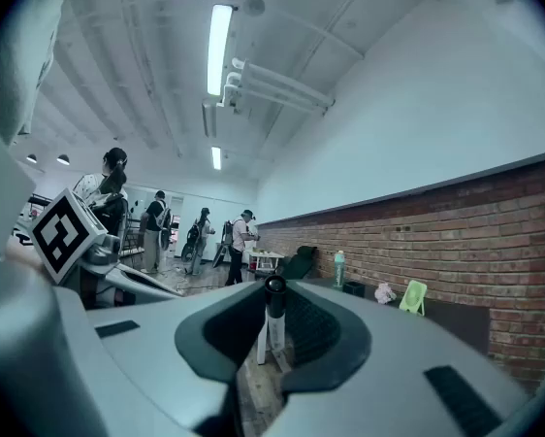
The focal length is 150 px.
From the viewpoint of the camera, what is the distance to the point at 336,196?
1.384 metres

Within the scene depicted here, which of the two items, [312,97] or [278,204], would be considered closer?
[312,97]

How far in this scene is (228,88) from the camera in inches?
56.72

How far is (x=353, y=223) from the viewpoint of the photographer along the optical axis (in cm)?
130.5

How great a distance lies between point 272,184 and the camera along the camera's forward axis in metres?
3.755

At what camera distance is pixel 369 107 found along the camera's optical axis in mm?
982

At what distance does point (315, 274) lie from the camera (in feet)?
5.774

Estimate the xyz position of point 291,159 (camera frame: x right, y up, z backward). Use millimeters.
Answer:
(360, 1135, -2690)

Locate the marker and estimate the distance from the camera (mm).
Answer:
(275, 309), 105 mm

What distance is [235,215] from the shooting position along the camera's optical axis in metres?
5.078

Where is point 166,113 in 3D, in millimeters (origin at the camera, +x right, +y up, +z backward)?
(-2433, 2344, -2465)

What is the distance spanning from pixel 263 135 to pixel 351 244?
9.658 feet

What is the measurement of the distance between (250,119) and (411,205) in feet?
9.831

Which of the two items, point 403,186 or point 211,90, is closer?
point 403,186

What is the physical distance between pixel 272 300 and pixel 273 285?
0.038 ft

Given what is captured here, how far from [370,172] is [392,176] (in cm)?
20.2

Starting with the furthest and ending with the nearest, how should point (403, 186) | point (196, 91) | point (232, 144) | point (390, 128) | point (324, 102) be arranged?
point (232, 144) → point (196, 91) → point (324, 102) → point (390, 128) → point (403, 186)

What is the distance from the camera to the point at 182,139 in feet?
11.759
